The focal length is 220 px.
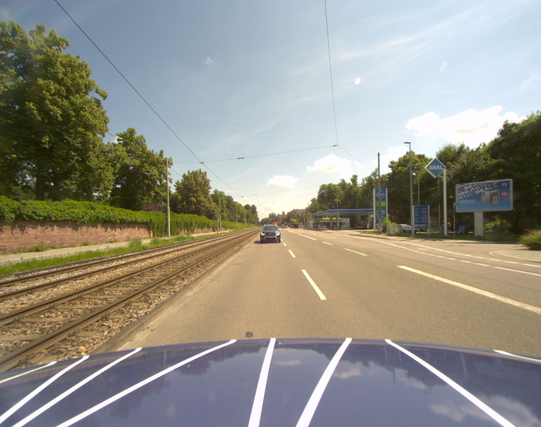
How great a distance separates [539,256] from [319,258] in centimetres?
1061

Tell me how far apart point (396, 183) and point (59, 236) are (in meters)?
53.0

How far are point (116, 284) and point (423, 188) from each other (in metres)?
33.5

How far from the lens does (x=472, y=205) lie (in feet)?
70.5

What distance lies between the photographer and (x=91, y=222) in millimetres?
17287

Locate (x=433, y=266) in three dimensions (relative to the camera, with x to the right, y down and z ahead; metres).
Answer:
(6.01, 1.97, 8.05)

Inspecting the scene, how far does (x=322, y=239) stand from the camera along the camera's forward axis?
75.2ft

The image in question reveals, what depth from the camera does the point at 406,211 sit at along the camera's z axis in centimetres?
4229

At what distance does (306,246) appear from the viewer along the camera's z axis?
52.5 feet

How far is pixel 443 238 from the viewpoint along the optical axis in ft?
69.5

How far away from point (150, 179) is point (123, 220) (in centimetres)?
985

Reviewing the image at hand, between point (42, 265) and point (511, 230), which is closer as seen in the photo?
point (42, 265)

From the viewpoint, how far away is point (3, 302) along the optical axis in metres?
5.04

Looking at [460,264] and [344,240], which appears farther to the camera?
[344,240]

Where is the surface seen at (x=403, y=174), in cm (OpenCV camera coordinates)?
(2520, -724, 4236)

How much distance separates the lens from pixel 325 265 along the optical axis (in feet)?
28.8

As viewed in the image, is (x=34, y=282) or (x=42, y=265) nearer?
(x=34, y=282)

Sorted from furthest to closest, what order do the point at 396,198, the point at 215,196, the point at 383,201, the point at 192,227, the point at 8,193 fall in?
the point at 215,196 → the point at 396,198 → the point at 192,227 → the point at 383,201 → the point at 8,193

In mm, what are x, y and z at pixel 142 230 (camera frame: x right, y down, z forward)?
(-13904, 1903, 24406)

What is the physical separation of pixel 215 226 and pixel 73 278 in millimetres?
47535

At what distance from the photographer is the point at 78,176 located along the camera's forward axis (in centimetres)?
2173

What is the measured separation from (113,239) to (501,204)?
115ft

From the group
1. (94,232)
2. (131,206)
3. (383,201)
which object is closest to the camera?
(94,232)
